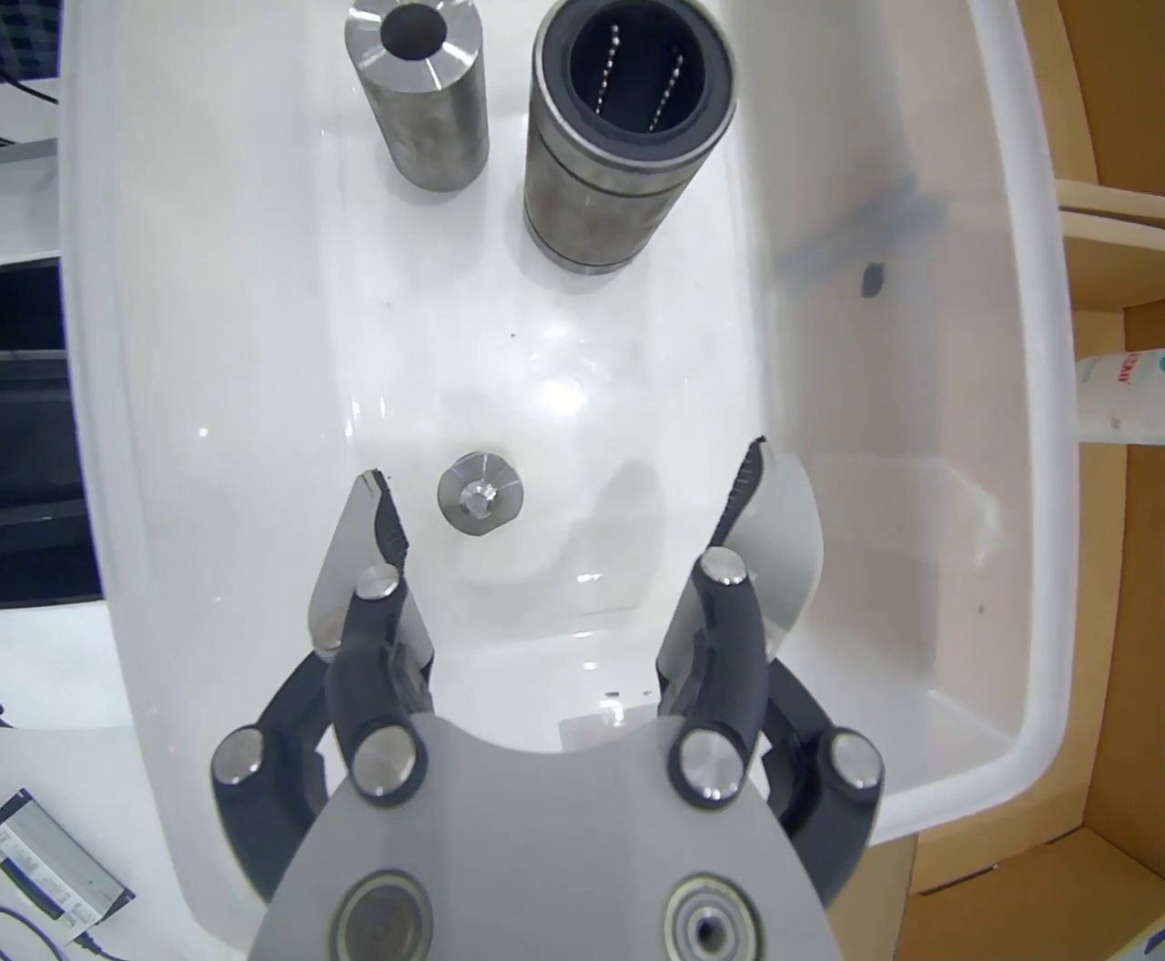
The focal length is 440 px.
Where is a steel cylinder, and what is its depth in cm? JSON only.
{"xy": [414, 55], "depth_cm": 12.1}
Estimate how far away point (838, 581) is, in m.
0.15
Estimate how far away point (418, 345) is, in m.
0.16
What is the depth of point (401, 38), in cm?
11.6
